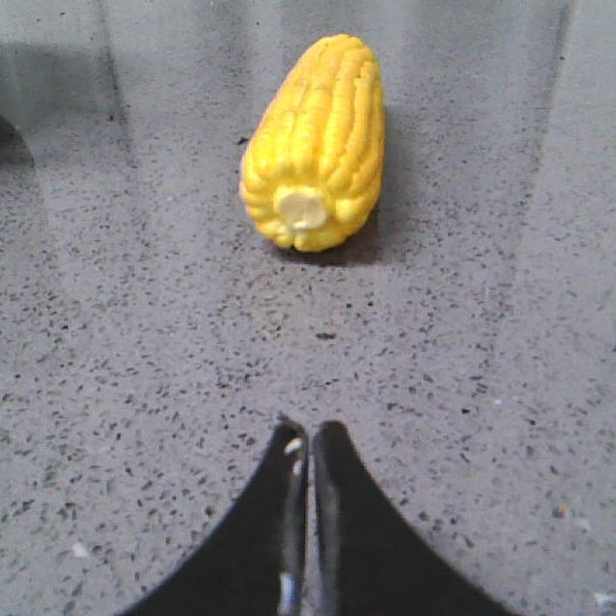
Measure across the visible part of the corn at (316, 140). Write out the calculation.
Real span ≈ 5.3 cm
Opposite edges: (264, 112), (382, 177)
Span in pixels = √((382 - 264)² + (177 - 112)²) = 135 px
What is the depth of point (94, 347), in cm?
20.0
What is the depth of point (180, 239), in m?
0.25
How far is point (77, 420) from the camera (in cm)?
17.6
